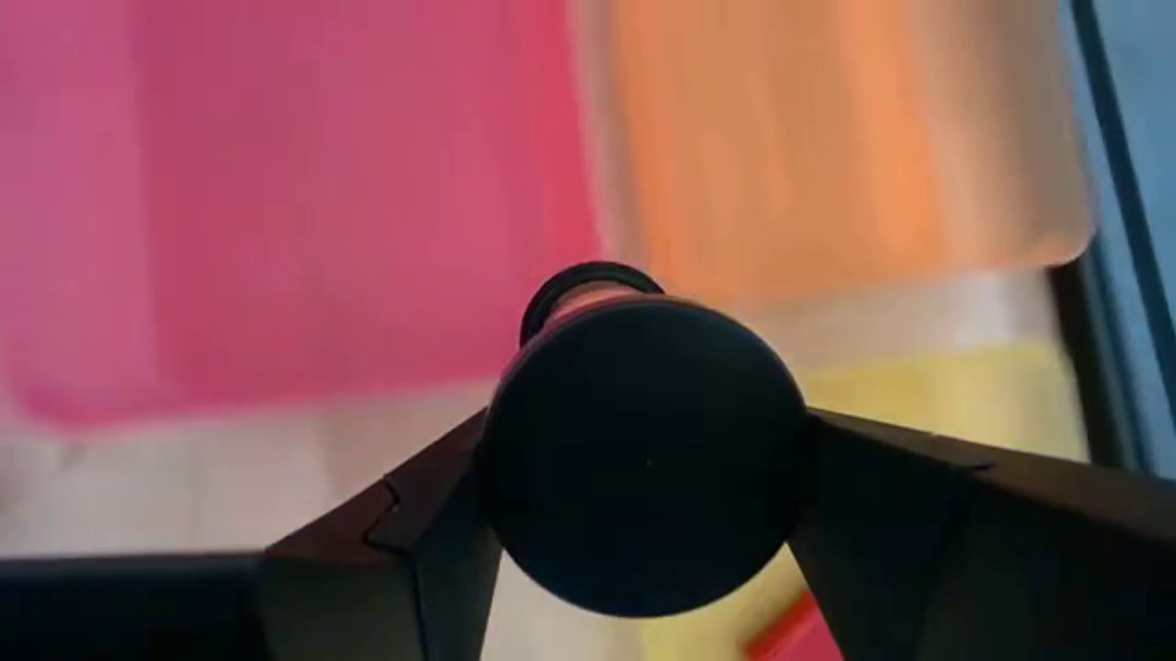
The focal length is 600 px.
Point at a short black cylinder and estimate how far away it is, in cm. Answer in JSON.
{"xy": [642, 456], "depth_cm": 8.5}
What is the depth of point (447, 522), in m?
0.07
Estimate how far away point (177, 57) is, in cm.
24.9
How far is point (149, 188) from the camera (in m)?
0.24
